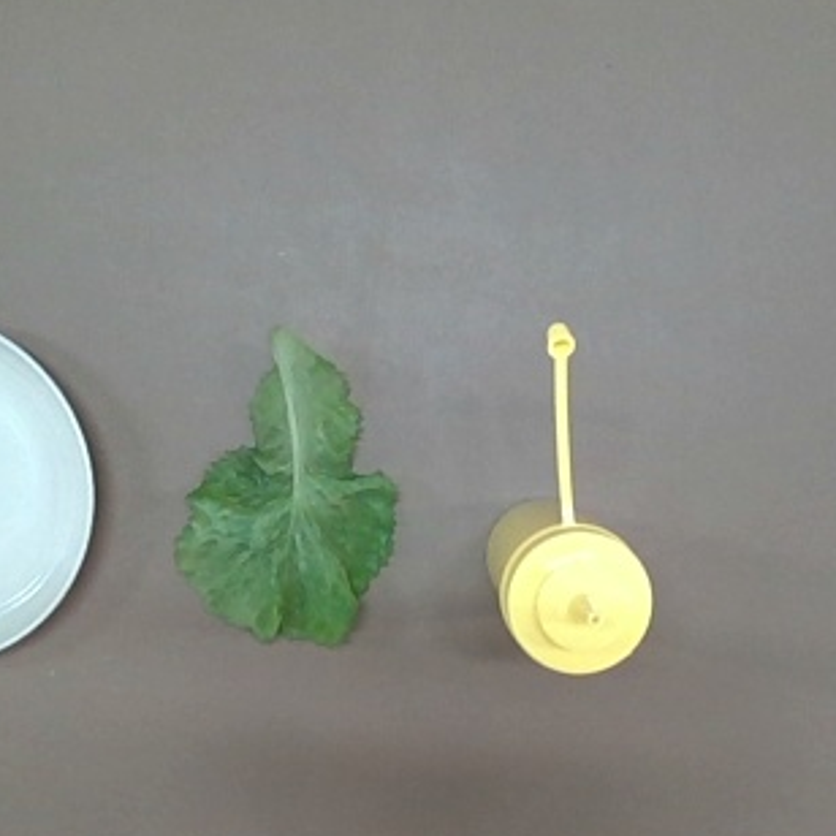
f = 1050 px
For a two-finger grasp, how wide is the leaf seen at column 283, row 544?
Around 110 millimeters.

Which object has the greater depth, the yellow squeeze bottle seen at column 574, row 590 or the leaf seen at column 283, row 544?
The leaf.

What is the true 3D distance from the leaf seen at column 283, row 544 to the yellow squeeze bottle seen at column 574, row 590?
Around 214 millimeters.

